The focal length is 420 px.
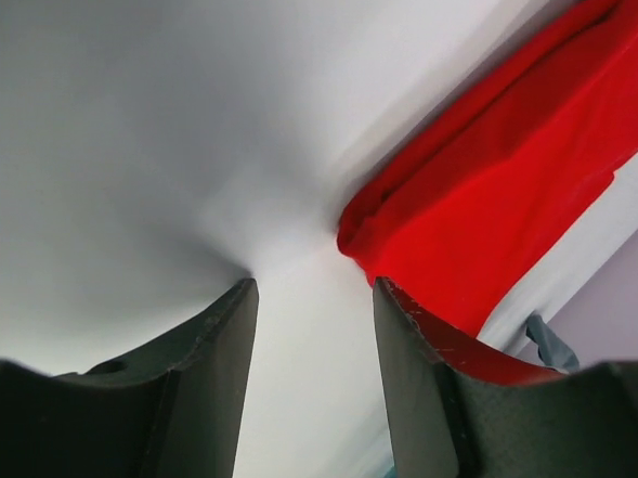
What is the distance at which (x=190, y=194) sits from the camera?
0.108 meters

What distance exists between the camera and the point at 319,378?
247 millimetres

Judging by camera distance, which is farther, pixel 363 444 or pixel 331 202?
pixel 363 444

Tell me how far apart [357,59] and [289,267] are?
0.250ft

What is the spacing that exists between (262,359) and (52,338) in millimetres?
97

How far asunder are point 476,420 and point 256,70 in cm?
8.4

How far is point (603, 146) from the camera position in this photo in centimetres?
23.9

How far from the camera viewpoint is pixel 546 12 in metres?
0.156

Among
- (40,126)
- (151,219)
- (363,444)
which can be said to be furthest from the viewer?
(363,444)

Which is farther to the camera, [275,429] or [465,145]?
[275,429]

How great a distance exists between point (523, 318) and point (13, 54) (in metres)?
0.616

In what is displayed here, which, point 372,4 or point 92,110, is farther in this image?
point 372,4

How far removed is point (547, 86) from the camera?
0.158m

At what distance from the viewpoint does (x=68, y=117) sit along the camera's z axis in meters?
0.080

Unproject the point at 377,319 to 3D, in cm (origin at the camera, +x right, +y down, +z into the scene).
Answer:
(1.9, 2.6, 13.8)

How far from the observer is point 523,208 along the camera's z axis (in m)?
0.236

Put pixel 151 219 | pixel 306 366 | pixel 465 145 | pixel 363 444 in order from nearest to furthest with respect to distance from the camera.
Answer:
1. pixel 151 219
2. pixel 465 145
3. pixel 306 366
4. pixel 363 444

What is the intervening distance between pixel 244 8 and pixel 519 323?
591mm

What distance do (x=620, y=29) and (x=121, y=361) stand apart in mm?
191

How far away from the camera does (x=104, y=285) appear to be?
0.109 meters

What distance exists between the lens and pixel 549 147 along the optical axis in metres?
0.206

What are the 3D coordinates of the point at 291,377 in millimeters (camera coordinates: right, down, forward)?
(-14, 73, 224)

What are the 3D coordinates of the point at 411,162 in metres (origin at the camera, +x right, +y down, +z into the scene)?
(0.034, -0.029, 0.159)
